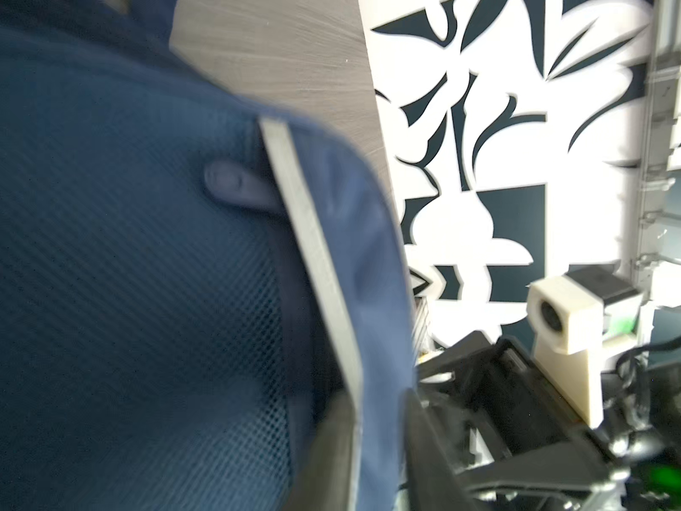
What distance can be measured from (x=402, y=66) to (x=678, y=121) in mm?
459

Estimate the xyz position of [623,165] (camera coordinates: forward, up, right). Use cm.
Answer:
(43.6, 14.5, 49.1)

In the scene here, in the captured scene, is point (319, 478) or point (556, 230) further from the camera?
point (556, 230)

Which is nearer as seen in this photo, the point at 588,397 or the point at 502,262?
the point at 588,397

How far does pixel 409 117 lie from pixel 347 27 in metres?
0.194

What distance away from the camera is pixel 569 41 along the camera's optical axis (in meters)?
0.412

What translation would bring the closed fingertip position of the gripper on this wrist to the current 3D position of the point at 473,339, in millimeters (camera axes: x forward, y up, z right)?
(111, -11, 90)

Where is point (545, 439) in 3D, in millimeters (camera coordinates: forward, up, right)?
(158, -101, 121)

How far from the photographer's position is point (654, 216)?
431mm

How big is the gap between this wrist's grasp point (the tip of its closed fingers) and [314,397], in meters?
0.024

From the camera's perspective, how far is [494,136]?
20.42 inches

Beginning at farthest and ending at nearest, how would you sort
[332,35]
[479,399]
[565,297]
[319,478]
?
[332,35] → [479,399] → [565,297] → [319,478]

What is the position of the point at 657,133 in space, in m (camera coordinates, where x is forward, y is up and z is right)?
(0.391, 0.180, 0.504)

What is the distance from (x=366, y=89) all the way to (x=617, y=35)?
1.316ft

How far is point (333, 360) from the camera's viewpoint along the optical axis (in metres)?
0.102

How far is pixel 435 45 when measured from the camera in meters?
0.506

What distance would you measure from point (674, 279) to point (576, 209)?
205 mm

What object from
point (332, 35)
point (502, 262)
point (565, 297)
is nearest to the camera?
point (565, 297)

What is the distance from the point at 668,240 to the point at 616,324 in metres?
0.523

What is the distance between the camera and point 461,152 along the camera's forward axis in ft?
1.836

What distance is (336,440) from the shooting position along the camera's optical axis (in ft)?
0.244

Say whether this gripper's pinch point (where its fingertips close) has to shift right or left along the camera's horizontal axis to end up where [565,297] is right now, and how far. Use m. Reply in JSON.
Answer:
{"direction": "right", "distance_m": 0.108}

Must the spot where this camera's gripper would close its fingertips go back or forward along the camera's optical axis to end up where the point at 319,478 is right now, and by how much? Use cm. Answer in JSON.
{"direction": "back", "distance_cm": 3.2}

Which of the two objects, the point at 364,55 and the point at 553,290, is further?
the point at 364,55

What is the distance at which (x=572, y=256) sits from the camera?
1.762 feet

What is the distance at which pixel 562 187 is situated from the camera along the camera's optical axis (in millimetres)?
496

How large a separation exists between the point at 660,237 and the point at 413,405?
652 millimetres
